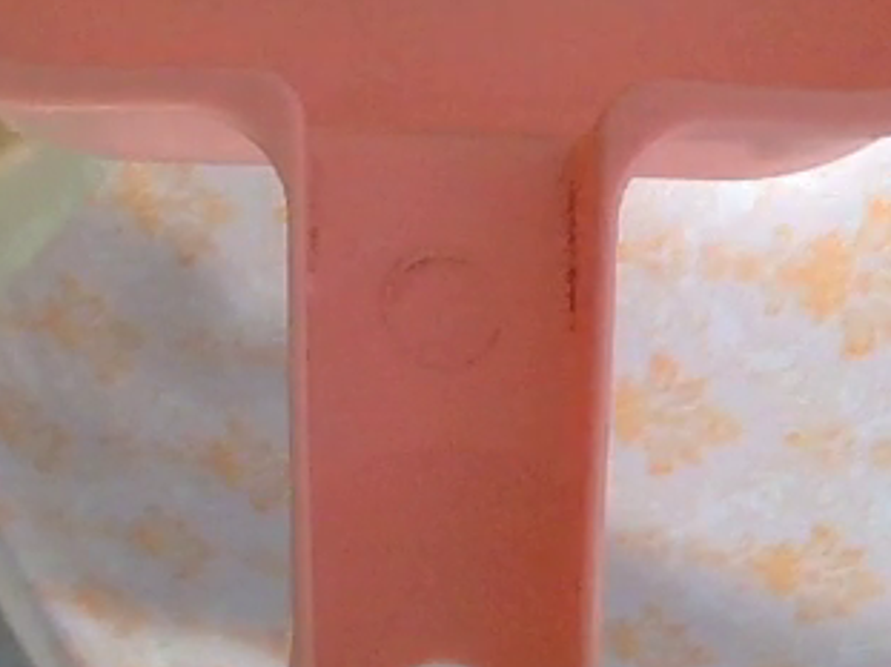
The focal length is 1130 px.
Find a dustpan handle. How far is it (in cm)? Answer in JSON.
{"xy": [448, 253], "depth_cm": 8.9}
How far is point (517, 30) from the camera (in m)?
0.121
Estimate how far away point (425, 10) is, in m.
0.121
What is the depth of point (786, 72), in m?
0.120
